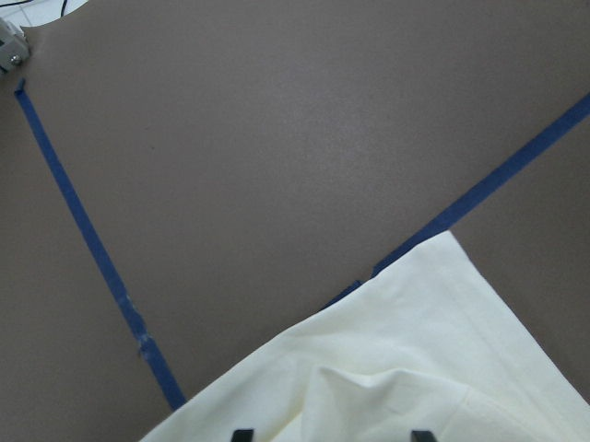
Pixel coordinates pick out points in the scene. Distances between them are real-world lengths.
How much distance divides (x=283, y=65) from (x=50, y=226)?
21.6 centimetres

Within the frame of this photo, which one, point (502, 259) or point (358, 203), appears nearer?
point (502, 259)

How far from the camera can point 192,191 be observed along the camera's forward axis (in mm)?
304

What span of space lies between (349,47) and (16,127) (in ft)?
0.985

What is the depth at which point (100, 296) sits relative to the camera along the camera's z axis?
0.948 feet

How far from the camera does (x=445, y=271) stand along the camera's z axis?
0.233m

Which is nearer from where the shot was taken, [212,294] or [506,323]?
[506,323]

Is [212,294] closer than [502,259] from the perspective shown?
No

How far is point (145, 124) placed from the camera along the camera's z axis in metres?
0.340

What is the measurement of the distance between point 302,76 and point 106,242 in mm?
187

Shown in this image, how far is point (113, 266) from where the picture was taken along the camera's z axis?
0.970 feet

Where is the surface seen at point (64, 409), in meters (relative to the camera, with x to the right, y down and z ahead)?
(-0.143, 0.118, 0.263)

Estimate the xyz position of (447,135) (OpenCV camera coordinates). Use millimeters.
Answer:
(96, -53, 269)

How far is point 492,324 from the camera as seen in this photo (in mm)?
218

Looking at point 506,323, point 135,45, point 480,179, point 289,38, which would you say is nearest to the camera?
point 506,323

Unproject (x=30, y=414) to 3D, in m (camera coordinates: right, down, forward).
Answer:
(-0.167, 0.123, 0.267)

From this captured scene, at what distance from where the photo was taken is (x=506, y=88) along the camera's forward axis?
0.271m

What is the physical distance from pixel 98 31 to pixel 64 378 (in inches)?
12.26

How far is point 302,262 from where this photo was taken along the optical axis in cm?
26.1

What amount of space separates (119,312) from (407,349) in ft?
0.604

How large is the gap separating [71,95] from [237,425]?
12.39 inches

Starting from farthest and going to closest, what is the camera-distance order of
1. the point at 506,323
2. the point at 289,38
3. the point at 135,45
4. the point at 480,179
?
the point at 135,45 → the point at 289,38 → the point at 480,179 → the point at 506,323

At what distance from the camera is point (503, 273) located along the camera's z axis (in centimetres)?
22.9
